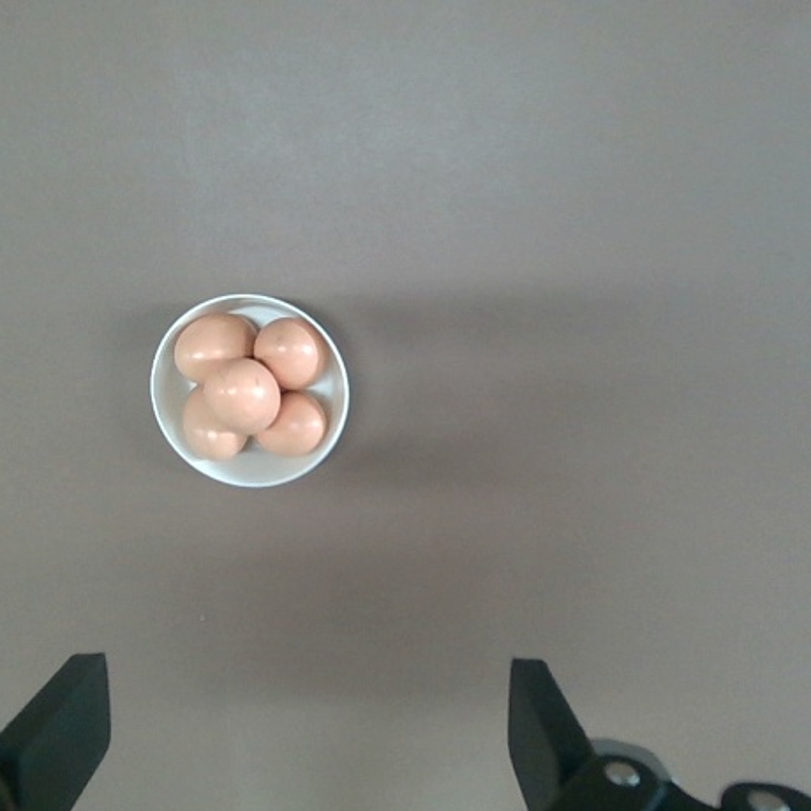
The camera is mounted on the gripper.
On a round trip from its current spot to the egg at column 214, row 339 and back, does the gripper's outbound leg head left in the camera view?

Yes.

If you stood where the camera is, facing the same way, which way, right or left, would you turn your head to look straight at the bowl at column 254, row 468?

Left.

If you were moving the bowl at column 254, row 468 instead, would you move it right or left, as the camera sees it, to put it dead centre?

Right.

